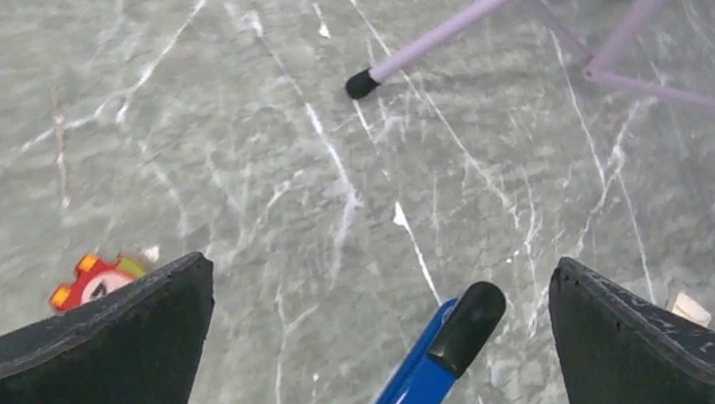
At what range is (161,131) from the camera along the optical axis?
444mm

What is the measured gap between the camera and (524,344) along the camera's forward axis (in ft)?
1.357

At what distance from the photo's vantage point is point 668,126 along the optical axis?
55.9 centimetres

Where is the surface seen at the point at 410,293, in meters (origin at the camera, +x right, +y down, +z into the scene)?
(0.039, 0.066, 0.417)

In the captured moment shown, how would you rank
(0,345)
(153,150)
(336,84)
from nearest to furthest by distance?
(0,345) → (153,150) → (336,84)

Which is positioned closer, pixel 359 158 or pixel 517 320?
pixel 517 320

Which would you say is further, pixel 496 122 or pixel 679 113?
pixel 679 113

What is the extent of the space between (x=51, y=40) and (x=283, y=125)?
19.0cm

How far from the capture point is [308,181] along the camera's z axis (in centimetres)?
44.7

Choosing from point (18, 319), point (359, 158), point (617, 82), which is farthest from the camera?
point (617, 82)

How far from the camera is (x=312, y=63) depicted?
50.7cm

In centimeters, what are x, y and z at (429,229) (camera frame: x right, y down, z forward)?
(5.6, 2.1, 44.6)

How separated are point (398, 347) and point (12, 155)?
29.5cm

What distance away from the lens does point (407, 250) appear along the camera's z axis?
0.434m

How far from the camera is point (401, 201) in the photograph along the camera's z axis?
45.4 cm

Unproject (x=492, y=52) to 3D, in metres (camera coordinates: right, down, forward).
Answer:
(0.133, -0.147, 0.559)

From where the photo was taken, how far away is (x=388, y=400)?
0.342 m

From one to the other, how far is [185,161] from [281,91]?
0.101 m

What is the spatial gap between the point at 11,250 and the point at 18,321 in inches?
1.89

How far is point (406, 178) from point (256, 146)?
0.394 ft

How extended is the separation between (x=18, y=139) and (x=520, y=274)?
376 millimetres

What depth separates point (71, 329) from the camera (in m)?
0.097

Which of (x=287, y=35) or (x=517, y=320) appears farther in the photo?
(x=287, y=35)
